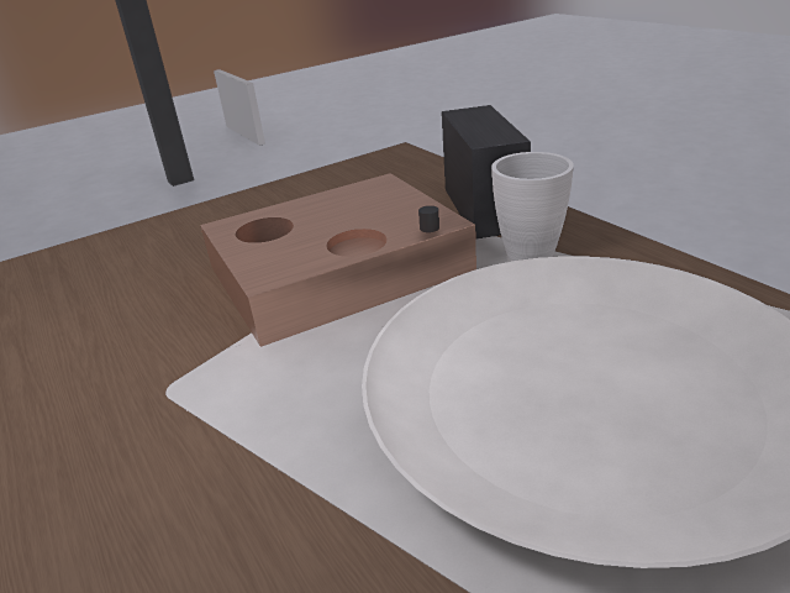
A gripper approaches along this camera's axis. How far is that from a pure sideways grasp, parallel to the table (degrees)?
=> About 31 deg.
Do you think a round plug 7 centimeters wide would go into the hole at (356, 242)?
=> No.
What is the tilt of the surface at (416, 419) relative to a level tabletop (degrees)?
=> About 22 deg.
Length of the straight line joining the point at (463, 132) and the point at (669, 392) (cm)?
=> About 30 centimeters.
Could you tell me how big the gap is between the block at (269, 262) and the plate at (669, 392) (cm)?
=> About 3 centimeters.
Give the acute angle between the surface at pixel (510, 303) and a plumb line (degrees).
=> About 69 deg.
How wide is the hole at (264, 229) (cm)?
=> About 5 centimeters.
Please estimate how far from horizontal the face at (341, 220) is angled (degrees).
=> About 0 deg.
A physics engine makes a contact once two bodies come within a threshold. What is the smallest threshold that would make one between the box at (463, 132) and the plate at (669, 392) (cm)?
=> About 9 centimeters.
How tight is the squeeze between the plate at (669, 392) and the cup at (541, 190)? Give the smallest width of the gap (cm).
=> About 2 centimeters.
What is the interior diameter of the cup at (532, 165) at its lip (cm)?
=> About 6 centimeters.
